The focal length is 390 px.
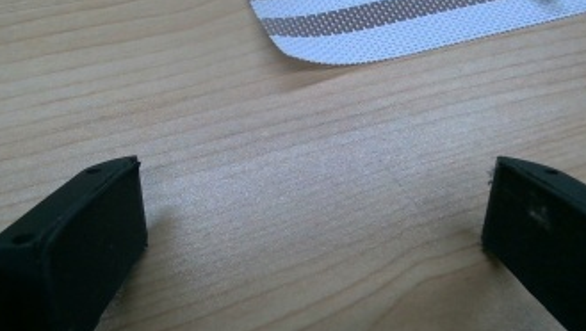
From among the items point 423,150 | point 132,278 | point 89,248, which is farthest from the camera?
point 423,150

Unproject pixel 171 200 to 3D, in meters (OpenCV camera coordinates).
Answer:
(-0.032, 0.009, 0.102)

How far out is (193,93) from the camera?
0.12 metres

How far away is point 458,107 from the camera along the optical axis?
12.0cm

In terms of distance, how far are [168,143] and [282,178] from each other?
34 mm

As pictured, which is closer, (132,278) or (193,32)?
(132,278)

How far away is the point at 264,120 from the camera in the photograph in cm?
11.4

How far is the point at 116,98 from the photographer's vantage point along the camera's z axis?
0.11m

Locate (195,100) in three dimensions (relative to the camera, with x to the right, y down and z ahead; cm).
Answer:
(-3.0, -2.0, 11.6)

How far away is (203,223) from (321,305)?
0.116ft

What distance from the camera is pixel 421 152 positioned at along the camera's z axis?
0.369 feet

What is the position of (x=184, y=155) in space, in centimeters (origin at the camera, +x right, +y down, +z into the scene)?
(-3.1, -0.3, 10.7)

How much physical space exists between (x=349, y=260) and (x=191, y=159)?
0.166 ft

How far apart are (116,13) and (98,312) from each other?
10.3 centimetres

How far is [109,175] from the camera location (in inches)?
2.95

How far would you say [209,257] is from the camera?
0.10 metres

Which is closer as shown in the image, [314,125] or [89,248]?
[89,248]

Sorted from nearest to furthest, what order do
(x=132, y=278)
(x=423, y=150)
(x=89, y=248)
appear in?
(x=89, y=248) → (x=132, y=278) → (x=423, y=150)

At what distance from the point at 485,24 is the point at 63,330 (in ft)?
0.49

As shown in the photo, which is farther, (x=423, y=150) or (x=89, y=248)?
(x=423, y=150)

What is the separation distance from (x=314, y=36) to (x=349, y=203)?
58mm

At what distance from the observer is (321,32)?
12.8cm

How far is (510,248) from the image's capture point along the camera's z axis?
8.4 cm
